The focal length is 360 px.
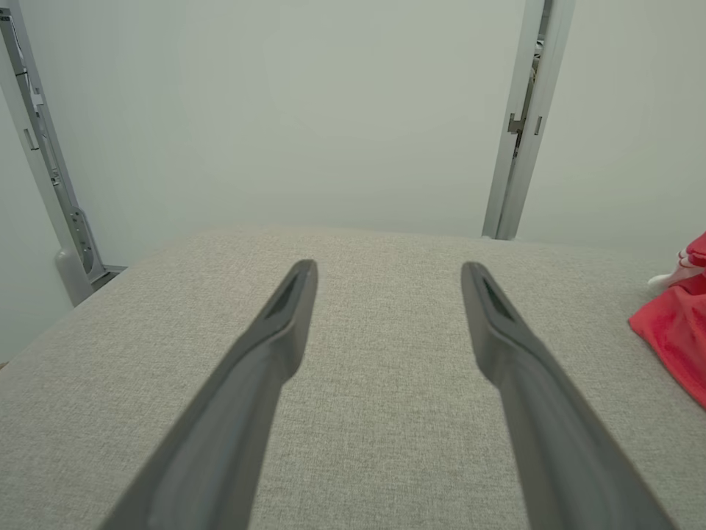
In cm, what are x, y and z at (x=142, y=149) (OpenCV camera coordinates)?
(-45.8, -25.1, 79.0)

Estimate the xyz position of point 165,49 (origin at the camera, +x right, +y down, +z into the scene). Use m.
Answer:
(-0.357, -0.411, 0.680)

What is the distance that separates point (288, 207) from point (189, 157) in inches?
9.23

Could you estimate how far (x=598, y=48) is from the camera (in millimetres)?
582

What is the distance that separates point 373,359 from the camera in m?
0.28

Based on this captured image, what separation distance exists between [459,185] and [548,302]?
449 millimetres

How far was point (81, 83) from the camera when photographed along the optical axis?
73.0 cm

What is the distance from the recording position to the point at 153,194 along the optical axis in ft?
2.76

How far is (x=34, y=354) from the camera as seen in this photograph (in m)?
0.31

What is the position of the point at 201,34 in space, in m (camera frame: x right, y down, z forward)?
(-0.281, -0.429, 0.659)

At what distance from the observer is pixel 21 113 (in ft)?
1.85

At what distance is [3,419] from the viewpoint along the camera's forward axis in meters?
0.25

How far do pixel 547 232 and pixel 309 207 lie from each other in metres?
0.53

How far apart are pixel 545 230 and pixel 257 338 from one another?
820 millimetres

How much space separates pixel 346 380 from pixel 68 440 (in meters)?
0.18

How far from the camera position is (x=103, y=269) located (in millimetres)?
969

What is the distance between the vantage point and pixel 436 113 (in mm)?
676

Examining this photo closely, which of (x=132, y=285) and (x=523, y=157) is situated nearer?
(x=132, y=285)

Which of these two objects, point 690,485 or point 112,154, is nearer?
point 690,485

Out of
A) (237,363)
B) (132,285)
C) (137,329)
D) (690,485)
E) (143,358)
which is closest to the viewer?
(237,363)

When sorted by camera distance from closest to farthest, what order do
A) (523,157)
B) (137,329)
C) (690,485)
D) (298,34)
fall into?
(690,485), (137,329), (298,34), (523,157)

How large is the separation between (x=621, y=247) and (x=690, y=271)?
56.1cm

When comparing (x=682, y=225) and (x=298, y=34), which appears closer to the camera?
(x=298, y=34)
